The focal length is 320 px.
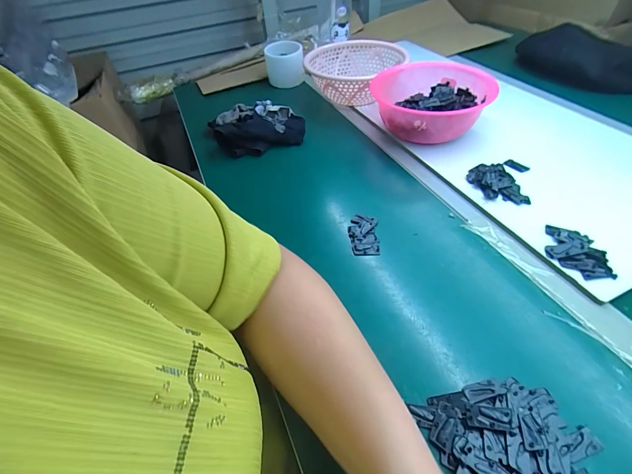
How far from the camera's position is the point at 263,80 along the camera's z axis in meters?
0.77

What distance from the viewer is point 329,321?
0.808ft

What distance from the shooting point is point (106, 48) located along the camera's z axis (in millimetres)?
906

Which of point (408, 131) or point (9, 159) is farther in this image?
point (408, 131)

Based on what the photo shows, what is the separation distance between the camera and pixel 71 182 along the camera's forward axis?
15.2 cm

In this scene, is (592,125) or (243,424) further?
(592,125)

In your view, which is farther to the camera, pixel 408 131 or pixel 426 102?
pixel 426 102

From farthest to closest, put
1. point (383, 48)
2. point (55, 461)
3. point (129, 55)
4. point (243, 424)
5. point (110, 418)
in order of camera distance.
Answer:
point (129, 55), point (383, 48), point (243, 424), point (110, 418), point (55, 461)

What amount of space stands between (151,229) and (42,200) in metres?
0.05

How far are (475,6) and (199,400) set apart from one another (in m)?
1.36

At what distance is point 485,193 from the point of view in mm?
438

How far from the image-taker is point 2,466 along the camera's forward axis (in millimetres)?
113

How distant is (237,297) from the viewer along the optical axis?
24.2 cm

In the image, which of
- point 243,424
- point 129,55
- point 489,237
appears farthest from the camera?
point 129,55

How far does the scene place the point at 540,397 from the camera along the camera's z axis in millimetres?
277

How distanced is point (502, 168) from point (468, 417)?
1.153ft

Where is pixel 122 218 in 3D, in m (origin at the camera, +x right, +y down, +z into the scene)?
(-0.106, -0.010, 0.176)

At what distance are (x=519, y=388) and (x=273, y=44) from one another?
792 mm

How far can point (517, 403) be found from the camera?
0.27 meters

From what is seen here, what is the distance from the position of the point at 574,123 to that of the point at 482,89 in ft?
0.52

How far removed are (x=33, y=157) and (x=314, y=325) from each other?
0.19 m

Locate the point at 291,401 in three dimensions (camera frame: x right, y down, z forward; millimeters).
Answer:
(-19, 127, 249)

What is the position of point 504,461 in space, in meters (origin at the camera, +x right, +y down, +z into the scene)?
(0.142, 0.170, 0.244)
